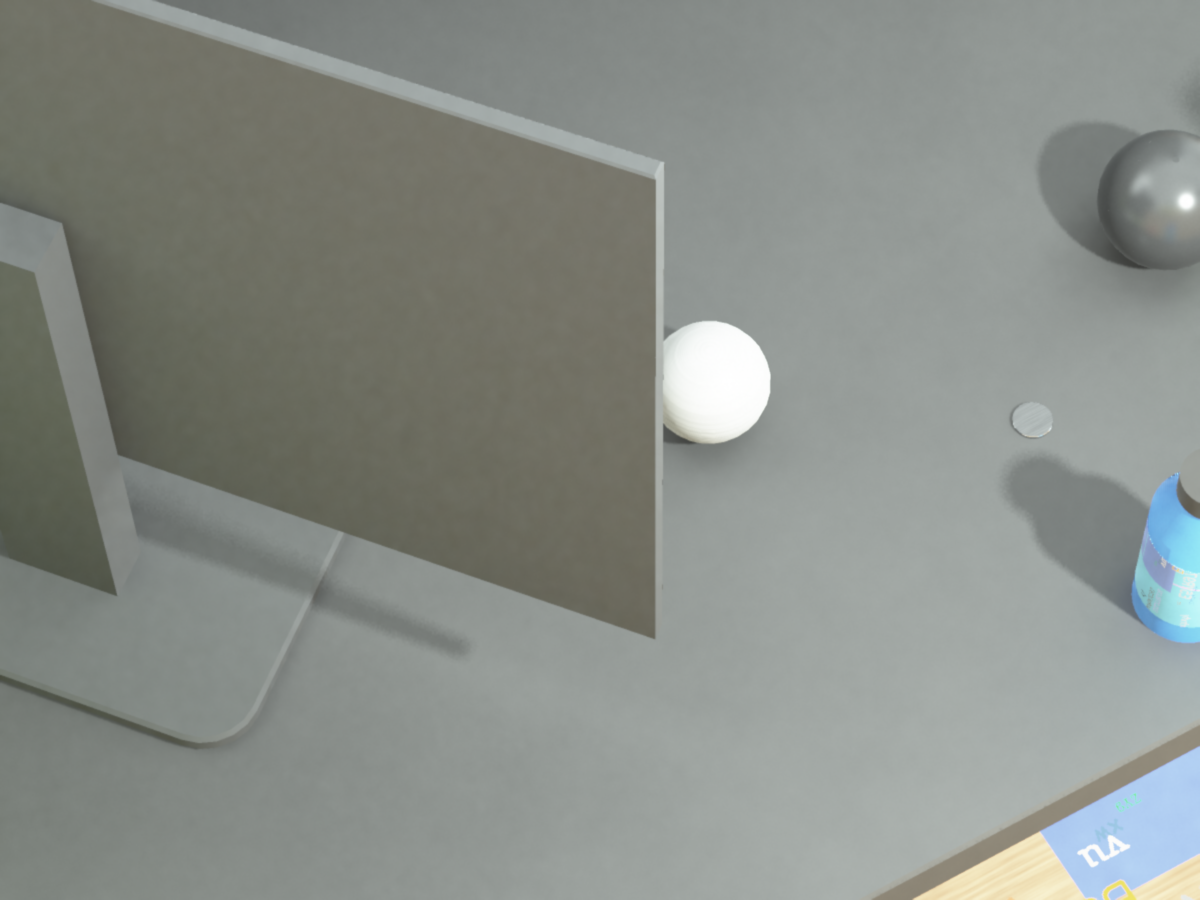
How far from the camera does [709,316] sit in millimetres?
1811

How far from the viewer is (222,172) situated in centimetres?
142.8

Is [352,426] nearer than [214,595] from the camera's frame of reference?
Yes

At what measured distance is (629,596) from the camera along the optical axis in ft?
5.224

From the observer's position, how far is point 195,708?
5.569 feet

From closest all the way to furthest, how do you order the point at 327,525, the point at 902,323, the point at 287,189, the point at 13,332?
the point at 287,189, the point at 13,332, the point at 327,525, the point at 902,323

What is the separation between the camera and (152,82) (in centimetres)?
139.3

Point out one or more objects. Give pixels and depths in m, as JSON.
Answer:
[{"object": "ball", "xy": [1154, 200], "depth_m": 1.771}]

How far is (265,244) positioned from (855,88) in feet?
1.639

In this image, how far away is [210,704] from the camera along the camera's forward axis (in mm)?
1698

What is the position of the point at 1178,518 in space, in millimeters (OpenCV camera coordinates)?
(252, 30, 1650)

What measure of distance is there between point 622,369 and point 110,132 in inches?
8.42

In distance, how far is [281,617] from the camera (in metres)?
1.720

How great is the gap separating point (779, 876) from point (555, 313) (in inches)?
13.90

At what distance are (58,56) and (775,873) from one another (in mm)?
505

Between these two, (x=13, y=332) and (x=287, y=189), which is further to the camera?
(x=13, y=332)

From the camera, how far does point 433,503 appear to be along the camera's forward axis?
159.0 centimetres

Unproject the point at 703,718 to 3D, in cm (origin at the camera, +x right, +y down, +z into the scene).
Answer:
(4.7, 12.1, 170.3)
